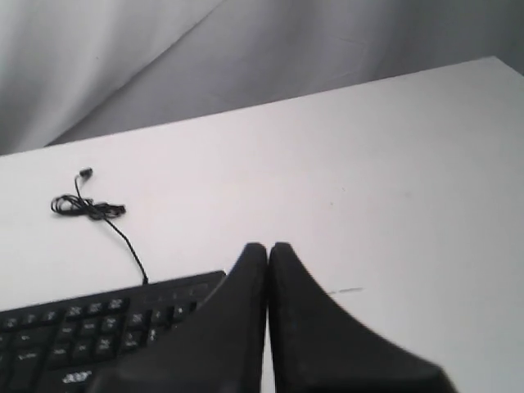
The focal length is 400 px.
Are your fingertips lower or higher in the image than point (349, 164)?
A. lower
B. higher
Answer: A. lower
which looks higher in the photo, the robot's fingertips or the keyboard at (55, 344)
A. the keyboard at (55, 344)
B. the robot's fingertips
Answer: B. the robot's fingertips
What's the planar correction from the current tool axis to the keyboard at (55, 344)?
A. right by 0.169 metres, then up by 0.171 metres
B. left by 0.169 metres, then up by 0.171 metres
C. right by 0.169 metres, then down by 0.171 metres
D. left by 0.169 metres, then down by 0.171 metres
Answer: D. left by 0.169 metres, then down by 0.171 metres
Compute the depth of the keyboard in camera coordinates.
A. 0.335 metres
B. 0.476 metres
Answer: A. 0.335 metres
